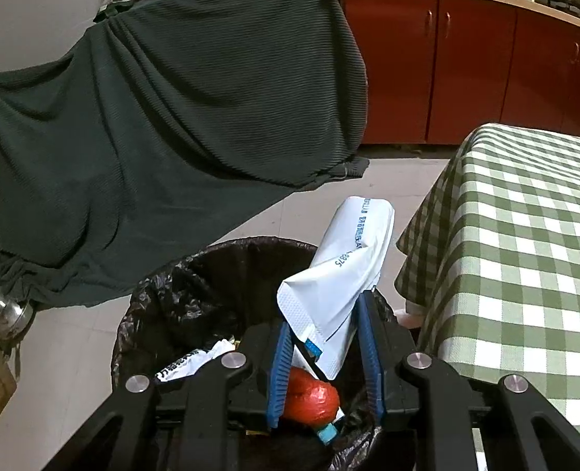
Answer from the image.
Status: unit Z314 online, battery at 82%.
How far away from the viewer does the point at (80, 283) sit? about 38.5 inches
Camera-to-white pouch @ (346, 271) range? about 4.6 inches
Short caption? Gripper with a white packet over a bin
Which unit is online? Unit Z314 is online.
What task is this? Throwing away trash
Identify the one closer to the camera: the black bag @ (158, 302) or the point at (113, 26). the black bag @ (158, 302)
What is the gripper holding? It is holding a white packet with printing on it.
